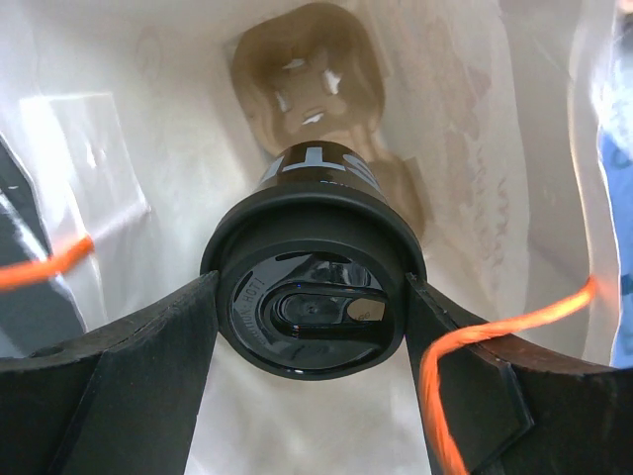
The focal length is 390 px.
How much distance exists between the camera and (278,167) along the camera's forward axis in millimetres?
173

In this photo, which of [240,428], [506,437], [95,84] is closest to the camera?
[506,437]

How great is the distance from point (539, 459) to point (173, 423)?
3.46 inches

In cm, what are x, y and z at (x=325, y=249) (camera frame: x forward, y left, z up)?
(12.4, -0.1, -0.5)

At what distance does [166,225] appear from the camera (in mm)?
327

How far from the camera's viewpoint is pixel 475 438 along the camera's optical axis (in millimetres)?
77

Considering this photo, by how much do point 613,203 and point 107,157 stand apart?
60.1 centimetres

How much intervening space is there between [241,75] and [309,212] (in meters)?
0.232

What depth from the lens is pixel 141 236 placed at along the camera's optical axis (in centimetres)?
32.1

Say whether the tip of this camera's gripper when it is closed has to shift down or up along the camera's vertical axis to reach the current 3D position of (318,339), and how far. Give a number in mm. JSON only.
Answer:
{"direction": "down", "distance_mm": 21}

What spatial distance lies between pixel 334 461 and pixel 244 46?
42.9 cm

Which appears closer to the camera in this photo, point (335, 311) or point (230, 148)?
point (335, 311)

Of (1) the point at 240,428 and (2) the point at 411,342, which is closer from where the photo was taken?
(2) the point at 411,342

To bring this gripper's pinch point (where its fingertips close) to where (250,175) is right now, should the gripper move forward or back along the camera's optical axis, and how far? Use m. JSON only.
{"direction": "forward", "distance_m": 0.194}

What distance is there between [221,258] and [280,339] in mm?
38

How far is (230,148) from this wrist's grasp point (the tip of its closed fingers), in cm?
22.0

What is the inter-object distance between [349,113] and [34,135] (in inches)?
9.61

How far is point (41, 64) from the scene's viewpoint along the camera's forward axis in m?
0.277

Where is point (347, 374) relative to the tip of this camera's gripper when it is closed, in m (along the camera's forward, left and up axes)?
(0.009, -0.015, -0.038)

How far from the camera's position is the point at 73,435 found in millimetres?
65

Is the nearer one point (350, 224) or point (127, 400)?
point (127, 400)

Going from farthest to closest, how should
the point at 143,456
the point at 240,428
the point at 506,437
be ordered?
the point at 240,428
the point at 143,456
the point at 506,437

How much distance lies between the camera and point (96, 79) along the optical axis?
0.291 meters

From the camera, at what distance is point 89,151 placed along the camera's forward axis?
29.7cm

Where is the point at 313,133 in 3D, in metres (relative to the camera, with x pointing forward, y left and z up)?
(0.335, 0.009, 0.088)

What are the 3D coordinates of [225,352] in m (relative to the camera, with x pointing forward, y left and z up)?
(0.364, 0.093, -0.110)

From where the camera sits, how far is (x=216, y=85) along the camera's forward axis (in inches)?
12.67
